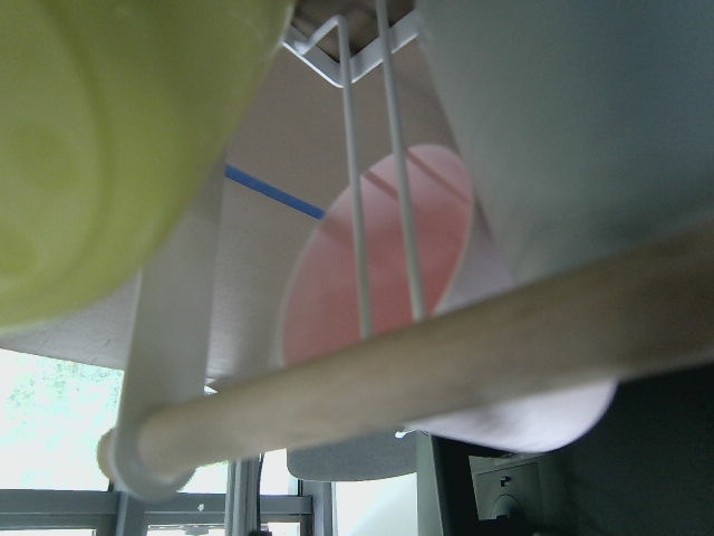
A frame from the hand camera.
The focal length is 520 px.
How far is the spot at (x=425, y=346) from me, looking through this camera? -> Around 0.064 m.
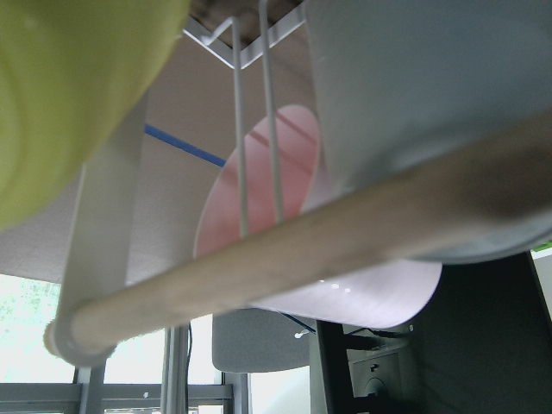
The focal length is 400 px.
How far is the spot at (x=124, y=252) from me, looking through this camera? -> Around 0.131 m.
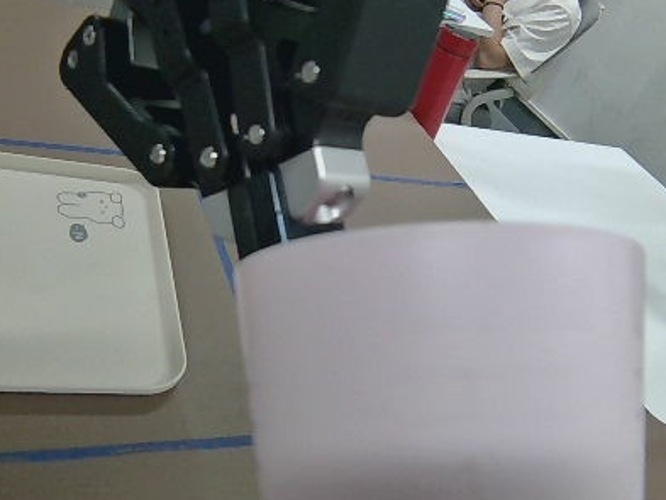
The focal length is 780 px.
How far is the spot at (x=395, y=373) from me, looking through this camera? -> Around 0.151 m.
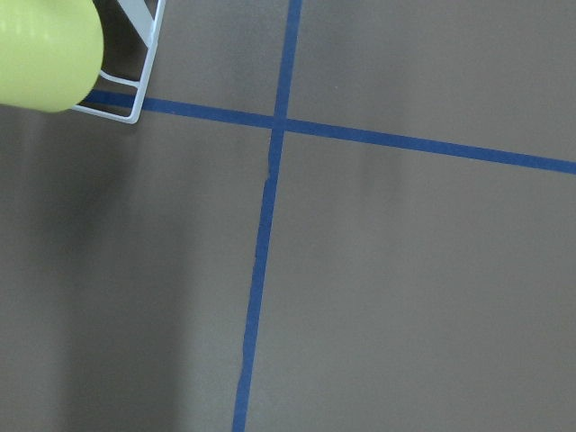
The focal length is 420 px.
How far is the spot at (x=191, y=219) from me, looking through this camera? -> Around 0.323 m.
